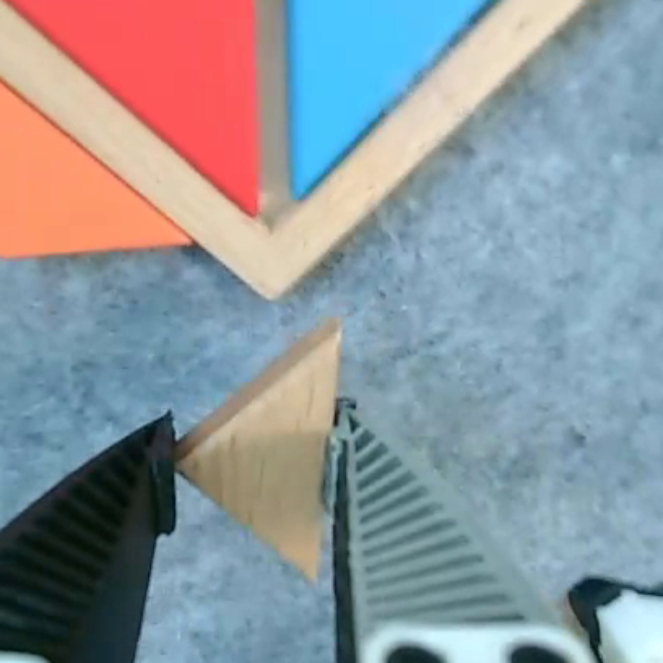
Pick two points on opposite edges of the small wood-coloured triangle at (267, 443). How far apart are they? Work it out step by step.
Physical size: about 2.4 cm
Edges: (186, 436), (325, 449)
Apparent size = sqrt((325 - 186)^2 + (449 - 436)^2) = 140 px
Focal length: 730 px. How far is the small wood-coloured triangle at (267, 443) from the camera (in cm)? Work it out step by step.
Depth = focal length * physical size / apparent size = 730 * 2.4 / 140 = 12.5 cm
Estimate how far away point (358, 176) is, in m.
0.121
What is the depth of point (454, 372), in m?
0.149
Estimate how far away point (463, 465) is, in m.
0.159
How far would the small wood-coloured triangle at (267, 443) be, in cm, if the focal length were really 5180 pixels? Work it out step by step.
Depth = focal length * physical size / apparent size = 5180 * 2.4 / 140 = 88.8 cm
